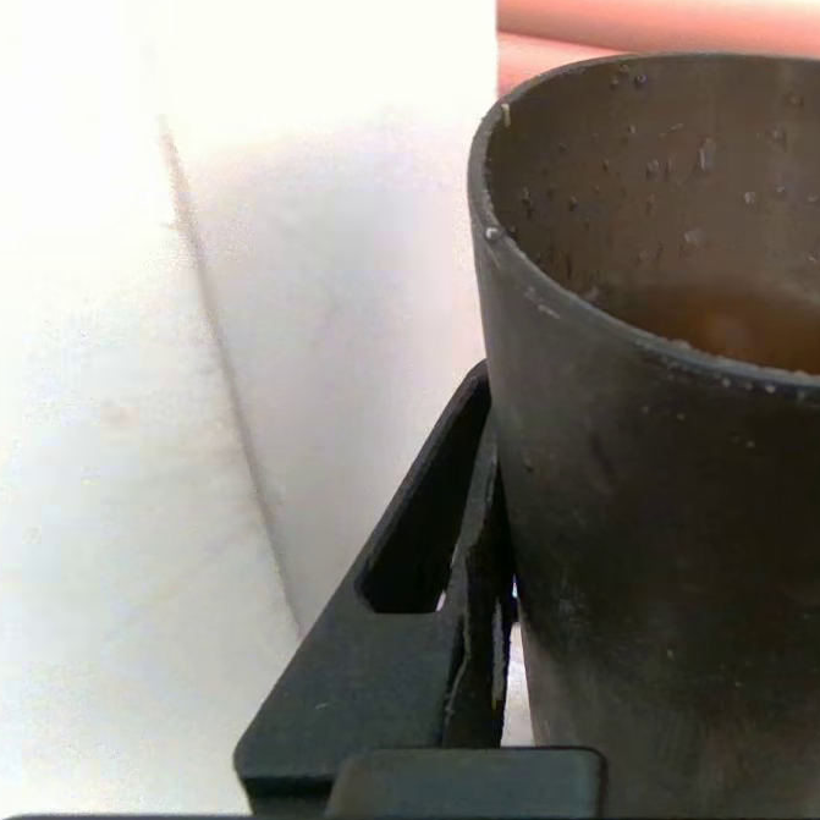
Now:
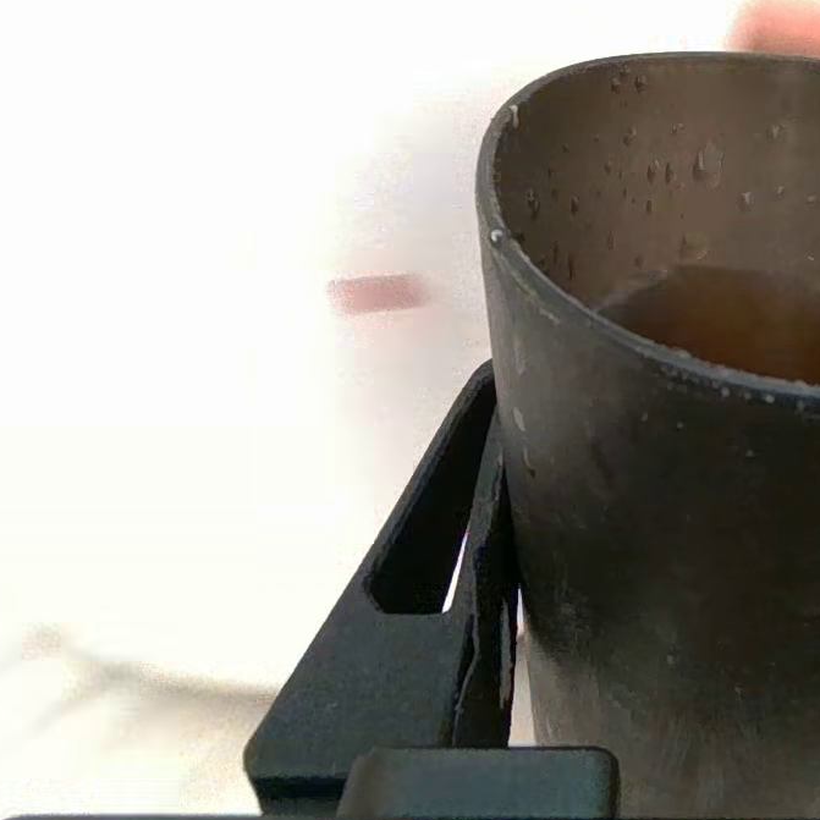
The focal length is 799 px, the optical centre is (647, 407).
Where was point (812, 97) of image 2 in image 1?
on the gripper
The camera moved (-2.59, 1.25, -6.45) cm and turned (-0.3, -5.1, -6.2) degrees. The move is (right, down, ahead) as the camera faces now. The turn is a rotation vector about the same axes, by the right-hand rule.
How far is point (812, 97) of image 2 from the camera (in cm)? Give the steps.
Match in image 1: it moves with the camera, so can't triangulate
Depth by eye ≈ 11.2 cm
